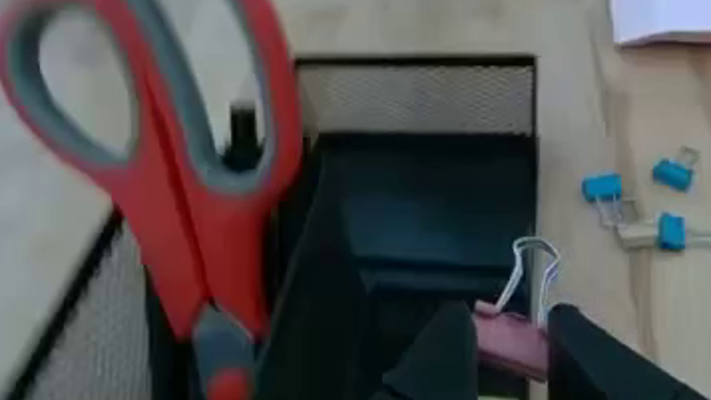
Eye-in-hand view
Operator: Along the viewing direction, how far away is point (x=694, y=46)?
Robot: The depth is 31.6cm.
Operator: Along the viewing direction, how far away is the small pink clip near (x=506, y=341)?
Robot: The depth is 9.9cm.
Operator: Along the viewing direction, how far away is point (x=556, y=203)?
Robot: The depth is 26.9cm.
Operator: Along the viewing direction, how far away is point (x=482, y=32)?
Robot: The depth is 35.5cm.
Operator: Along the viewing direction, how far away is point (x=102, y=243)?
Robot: The depth is 30.0cm.
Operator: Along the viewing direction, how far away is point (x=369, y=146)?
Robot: The depth is 30.3cm.
